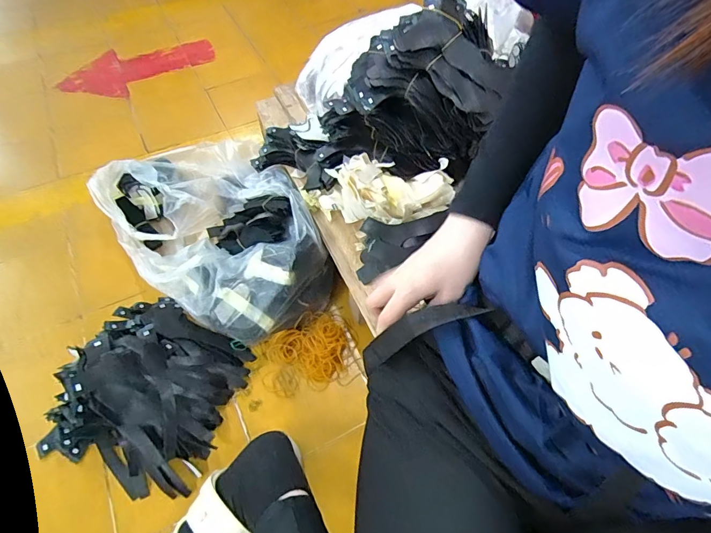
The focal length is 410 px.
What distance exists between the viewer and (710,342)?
0.162 meters

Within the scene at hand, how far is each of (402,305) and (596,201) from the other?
0.216m

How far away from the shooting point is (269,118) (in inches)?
34.47

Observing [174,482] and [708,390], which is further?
[174,482]

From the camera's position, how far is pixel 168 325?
0.670 meters

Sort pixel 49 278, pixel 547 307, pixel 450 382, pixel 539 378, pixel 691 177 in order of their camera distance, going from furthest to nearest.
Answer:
pixel 49 278 → pixel 450 382 → pixel 539 378 → pixel 547 307 → pixel 691 177

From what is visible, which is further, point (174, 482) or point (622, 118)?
point (174, 482)

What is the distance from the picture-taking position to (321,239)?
0.686 meters

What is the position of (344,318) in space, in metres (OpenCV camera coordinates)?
(-0.020, 0.093, 0.734)

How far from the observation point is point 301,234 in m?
0.656

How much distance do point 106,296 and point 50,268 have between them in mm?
136

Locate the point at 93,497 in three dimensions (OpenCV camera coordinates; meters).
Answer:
(-0.365, 0.322, 0.571)

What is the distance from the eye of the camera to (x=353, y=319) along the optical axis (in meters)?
0.728

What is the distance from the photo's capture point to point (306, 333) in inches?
27.22

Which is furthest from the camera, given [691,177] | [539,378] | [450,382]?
[450,382]

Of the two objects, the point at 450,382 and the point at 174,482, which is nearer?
the point at 450,382

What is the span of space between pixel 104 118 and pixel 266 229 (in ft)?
2.234

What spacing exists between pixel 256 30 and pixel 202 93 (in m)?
0.351

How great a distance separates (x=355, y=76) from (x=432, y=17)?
14.5 centimetres

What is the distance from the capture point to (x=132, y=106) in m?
1.052

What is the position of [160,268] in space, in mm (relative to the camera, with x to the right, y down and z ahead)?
(-317, 3, 666)

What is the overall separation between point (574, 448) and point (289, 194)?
0.564m

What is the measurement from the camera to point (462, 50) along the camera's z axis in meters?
0.642
